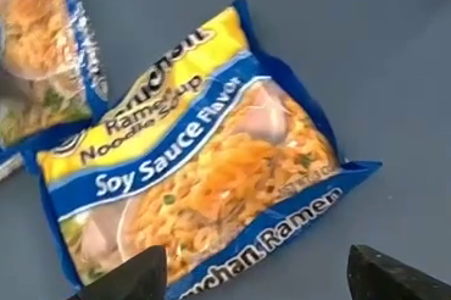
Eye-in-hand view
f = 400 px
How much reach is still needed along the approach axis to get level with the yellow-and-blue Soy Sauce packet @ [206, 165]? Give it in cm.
6.1 centimetres
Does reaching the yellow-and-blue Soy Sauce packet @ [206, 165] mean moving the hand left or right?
left
